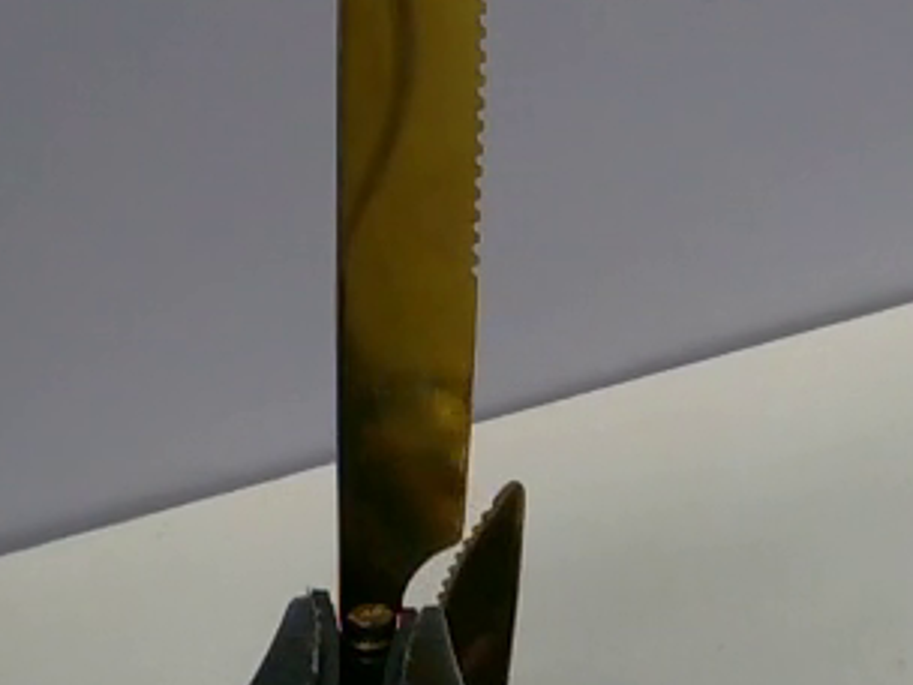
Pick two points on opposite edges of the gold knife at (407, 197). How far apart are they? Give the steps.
Real size: about 1.4 cm
Edge pixels: (339, 197), (477, 198)
Size in the image = sqrt((477 - 339)^2 + (198 - 197)^2) = 138 px
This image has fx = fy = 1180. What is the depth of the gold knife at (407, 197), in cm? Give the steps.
Depth = focal length * real size / size in the image = 1180 * 1.4 / 138 = 12.0 cm
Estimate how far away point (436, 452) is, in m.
0.13
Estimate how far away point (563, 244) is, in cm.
36.2
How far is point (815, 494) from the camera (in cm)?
38.9
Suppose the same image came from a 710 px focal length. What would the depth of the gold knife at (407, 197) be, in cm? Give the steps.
Depth = focal length * real size / size in the image = 710 * 1.4 / 138 = 7.2 cm
